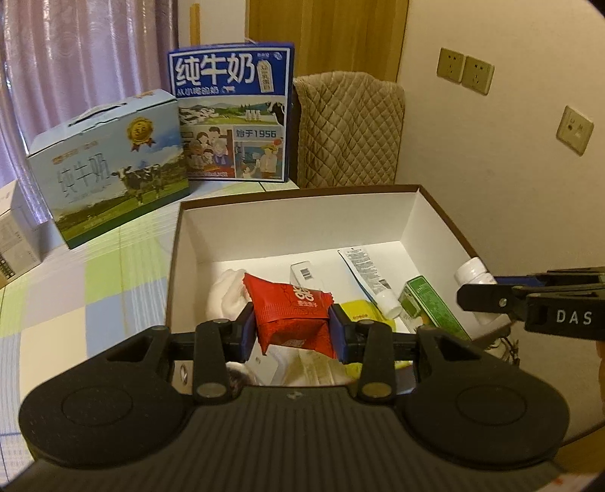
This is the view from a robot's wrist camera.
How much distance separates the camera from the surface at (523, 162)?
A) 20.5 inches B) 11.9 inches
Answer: A
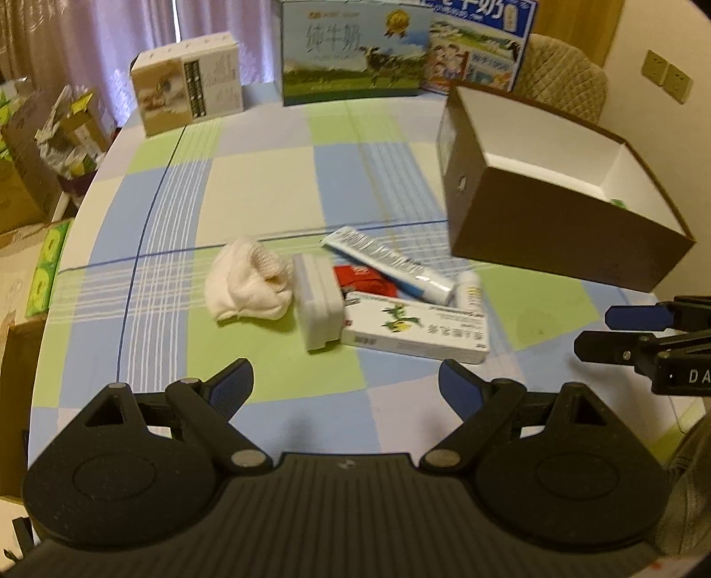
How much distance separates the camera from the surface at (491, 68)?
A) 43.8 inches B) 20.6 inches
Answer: B
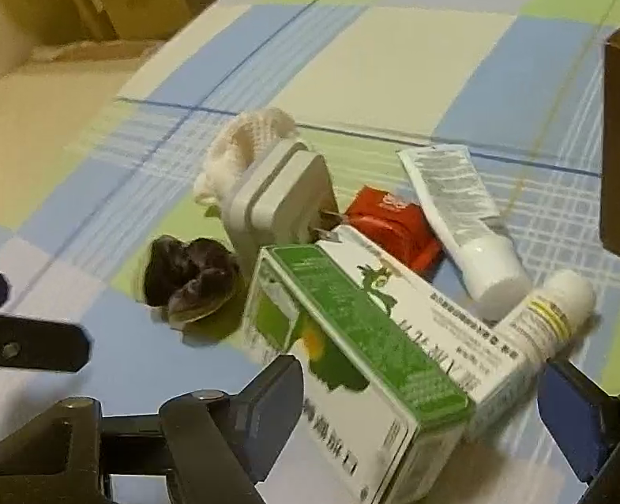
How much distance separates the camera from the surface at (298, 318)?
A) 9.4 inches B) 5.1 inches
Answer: A
